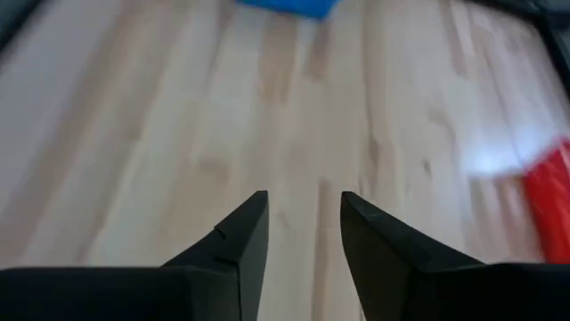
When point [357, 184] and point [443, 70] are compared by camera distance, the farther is point [443, 70].
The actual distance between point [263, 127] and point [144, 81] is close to 12.9 cm.
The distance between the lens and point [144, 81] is 29.5 cm.
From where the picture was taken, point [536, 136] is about 40.0 cm away.
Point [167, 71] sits 30.7 cm from the camera.
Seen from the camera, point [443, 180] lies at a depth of 32.8 cm.
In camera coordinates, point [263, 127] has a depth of 30.4 cm.
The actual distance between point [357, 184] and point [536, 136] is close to 29.9 cm.
